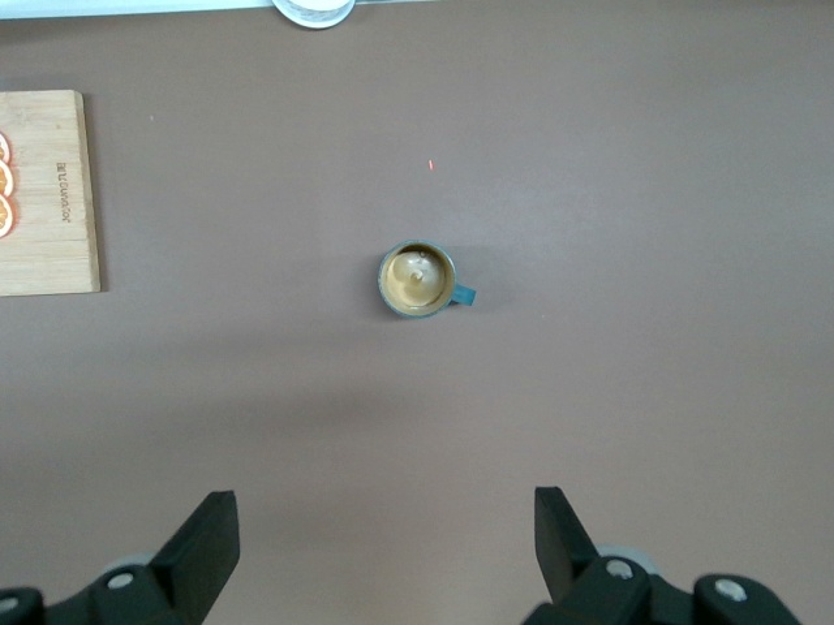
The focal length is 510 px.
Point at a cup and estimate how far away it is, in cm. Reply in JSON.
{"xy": [418, 274], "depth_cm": 61.6}
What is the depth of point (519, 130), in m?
0.607
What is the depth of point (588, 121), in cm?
60.6
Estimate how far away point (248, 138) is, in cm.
60.5
